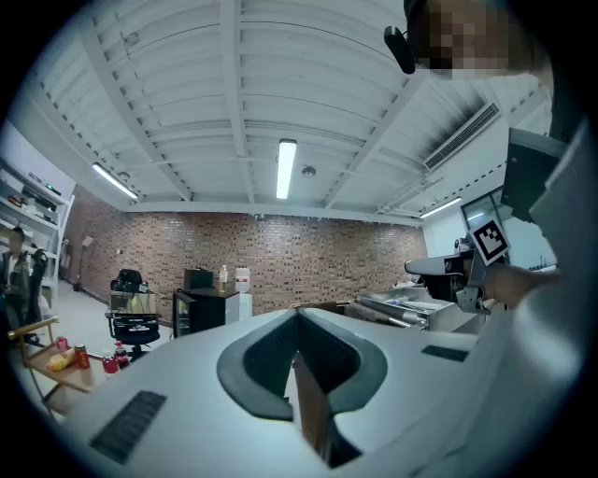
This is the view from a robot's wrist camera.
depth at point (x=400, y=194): 3.180 meters
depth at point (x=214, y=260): 3.135 meters
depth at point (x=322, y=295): 3.153 meters
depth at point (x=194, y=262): 3.072 meters
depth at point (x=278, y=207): 3.584 meters
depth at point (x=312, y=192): 3.457 meters
